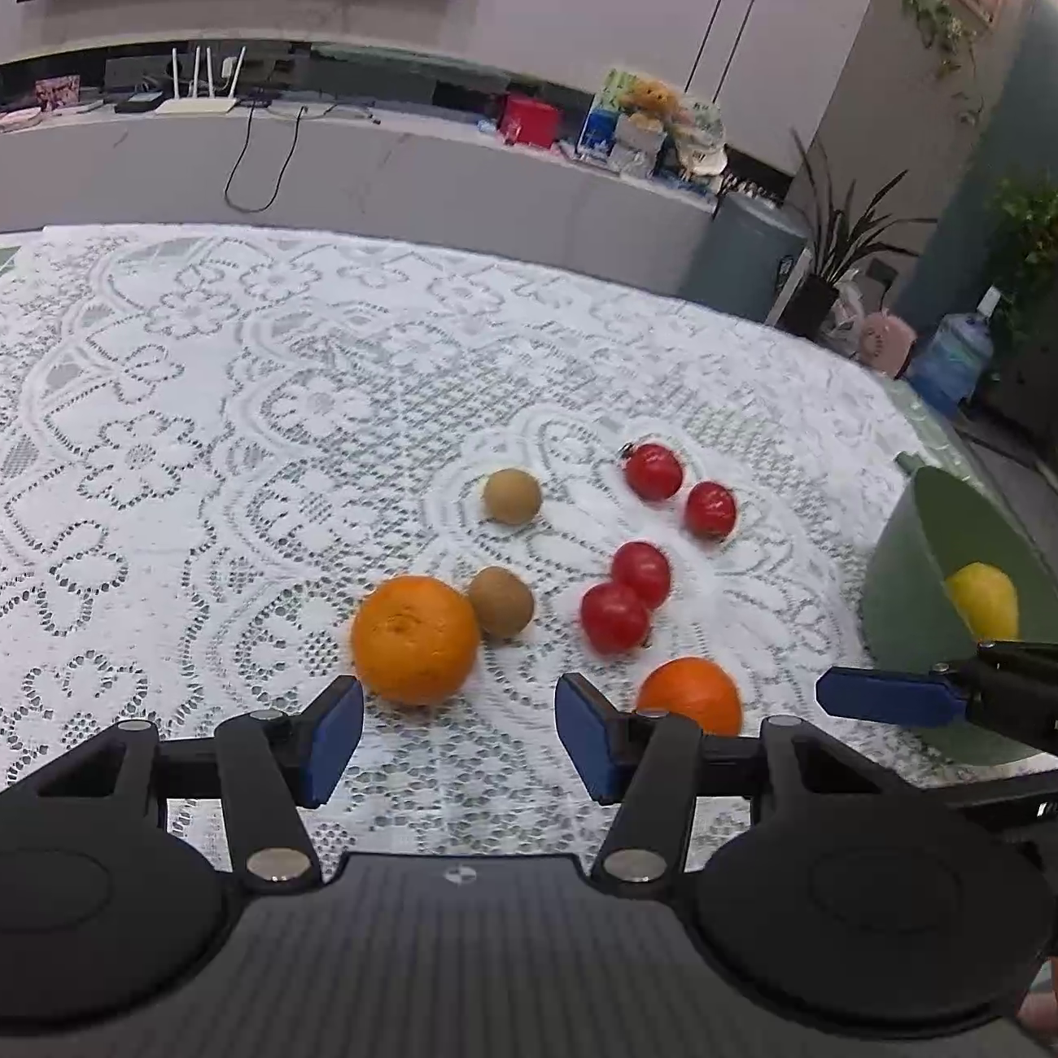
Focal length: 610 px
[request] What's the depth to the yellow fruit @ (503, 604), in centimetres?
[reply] Around 23.6 cm.
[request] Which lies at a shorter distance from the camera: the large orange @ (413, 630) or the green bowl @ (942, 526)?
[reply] The large orange.
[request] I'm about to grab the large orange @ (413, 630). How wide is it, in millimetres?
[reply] Around 44 mm.
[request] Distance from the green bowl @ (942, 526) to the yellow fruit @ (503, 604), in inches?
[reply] Around 13.0 in.
